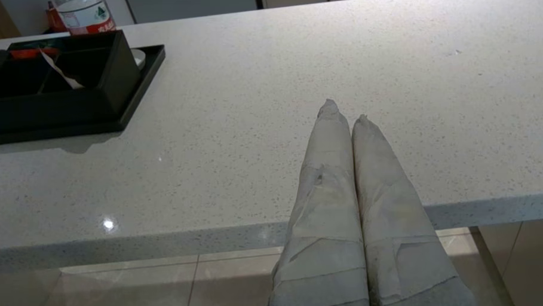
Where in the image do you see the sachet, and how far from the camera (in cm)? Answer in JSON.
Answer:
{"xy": [61, 75], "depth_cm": 55.0}

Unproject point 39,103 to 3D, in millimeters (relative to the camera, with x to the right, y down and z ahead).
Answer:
(-290, -63, 528)

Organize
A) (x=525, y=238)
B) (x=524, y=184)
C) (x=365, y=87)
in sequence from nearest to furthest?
(x=524, y=184), (x=365, y=87), (x=525, y=238)

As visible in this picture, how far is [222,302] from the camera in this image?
1274mm

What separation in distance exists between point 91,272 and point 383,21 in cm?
132.8

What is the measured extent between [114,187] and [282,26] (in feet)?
1.453

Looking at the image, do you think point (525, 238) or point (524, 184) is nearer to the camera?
point (524, 184)

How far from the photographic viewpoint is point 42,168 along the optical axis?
0.511 metres

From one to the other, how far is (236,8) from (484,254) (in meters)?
1.566

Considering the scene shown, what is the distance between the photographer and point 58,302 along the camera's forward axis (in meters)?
1.403

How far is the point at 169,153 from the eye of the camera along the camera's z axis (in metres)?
0.491

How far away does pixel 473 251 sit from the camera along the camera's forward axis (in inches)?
48.14

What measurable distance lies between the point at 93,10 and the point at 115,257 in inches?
14.86

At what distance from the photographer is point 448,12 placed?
0.688 meters

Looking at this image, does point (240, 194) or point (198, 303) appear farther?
point (198, 303)

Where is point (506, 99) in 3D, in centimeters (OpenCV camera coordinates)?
(29.9, -6.8, 46.2)

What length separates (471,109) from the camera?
0.459m

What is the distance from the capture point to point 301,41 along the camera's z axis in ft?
2.235
